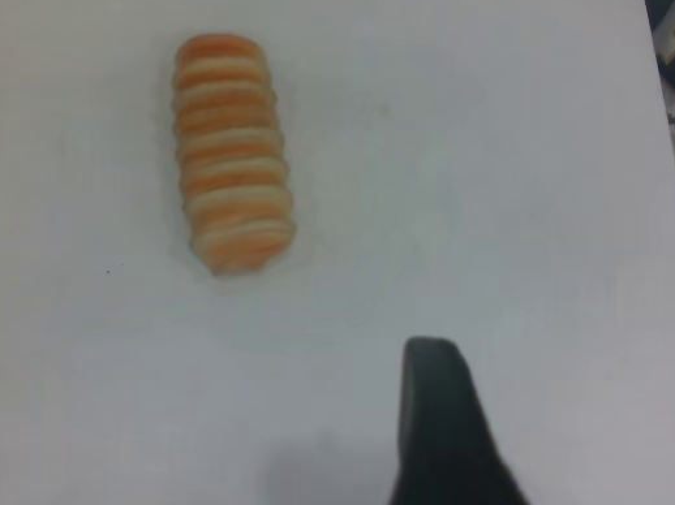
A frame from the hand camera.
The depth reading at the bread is 0.442 m.
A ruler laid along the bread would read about 0.142 m.
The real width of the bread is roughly 0.062 m.
